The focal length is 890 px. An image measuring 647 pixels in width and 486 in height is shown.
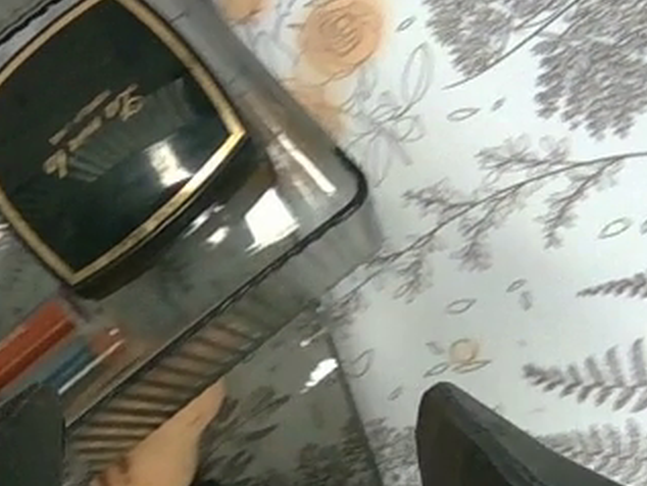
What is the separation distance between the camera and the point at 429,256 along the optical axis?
284 millimetres

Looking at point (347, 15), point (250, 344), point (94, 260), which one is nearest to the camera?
point (94, 260)

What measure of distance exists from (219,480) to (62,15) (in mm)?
148

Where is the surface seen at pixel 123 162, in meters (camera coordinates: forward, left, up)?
(0.221, 0.051, 0.020)

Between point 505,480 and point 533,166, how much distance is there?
19.8 cm

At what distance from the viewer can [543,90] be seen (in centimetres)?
29.0

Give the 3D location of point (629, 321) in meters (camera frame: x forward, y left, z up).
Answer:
(0.270, -0.090, -0.024)

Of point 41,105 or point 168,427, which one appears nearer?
point 41,105

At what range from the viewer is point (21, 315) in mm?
228

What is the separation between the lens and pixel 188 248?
0.742 ft

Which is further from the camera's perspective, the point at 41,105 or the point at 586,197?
the point at 586,197

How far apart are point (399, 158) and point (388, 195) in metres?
0.013

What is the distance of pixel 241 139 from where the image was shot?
0.224 meters

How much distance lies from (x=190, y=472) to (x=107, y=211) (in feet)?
0.293

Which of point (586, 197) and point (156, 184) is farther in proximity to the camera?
point (586, 197)

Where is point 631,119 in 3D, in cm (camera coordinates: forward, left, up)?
(28.4, -9.4, 3.8)

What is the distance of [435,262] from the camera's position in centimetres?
28.3

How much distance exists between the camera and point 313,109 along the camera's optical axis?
0.301 meters

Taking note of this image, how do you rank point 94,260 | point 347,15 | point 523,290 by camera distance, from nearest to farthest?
1. point 94,260
2. point 523,290
3. point 347,15

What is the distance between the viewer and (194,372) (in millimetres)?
235

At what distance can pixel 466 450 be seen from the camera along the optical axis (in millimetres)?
115

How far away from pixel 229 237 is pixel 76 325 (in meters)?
0.046

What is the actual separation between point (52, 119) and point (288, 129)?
0.202 feet
